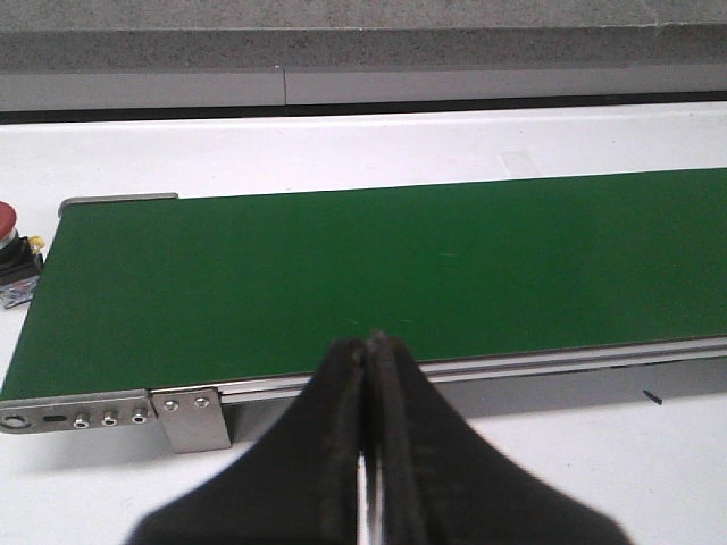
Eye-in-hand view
(1) How much further away from here is pixel (502,93) than pixel (203,425) in mm? Digits only.
Solution: 285
(2) Would pixel (584,332) be more than 440 mm from the camera in this shot? Return a boolean.
Solution: False
(3) depth of pixel (382,36)
I need it in mm. Digits only.
Solution: 528
(4) Measured from the camera, is pixel (358,365) farther than pixel (339,458)? Return a boolean.
Solution: True
(5) Checking: how far is pixel (620,107) from my camera right now in mm? Digits only.
Solution: 619
(6) What is the direct line distance between pixel (620,107) and pixel (339,458) in mm? Digits only.
Solution: 644
